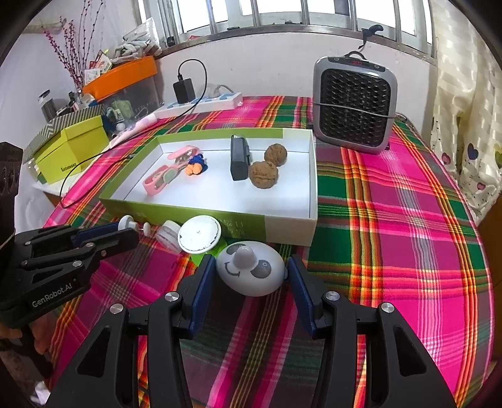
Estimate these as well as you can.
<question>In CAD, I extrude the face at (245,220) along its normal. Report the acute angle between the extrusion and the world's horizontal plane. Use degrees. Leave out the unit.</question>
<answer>5</answer>
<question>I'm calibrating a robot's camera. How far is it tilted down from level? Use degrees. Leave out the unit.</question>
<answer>46</answer>
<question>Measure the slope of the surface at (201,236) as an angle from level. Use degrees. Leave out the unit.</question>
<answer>2</answer>
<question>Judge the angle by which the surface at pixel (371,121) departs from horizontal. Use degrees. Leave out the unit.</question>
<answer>86</answer>
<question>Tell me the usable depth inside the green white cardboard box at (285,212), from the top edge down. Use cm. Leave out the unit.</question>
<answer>3.5</answer>
